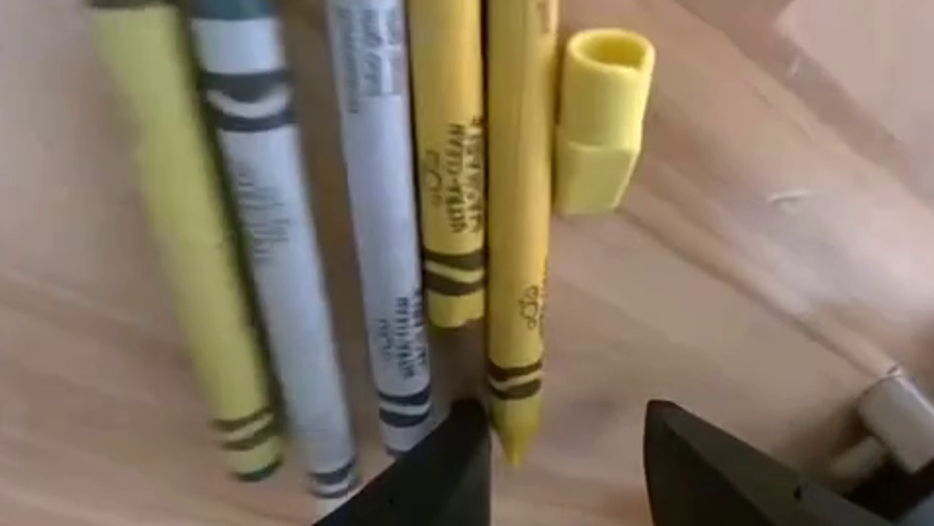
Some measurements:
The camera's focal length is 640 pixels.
**Suppose someone exchanges the positions of the yellow stub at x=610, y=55 and the slanted yellow crayon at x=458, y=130; where would the yellow stub sit relative to the slanted yellow crayon in the photo, left or right?**
left

**After a horizontal mirror of the image, is the yellow stub found to the right or left of the slanted yellow crayon?**
left

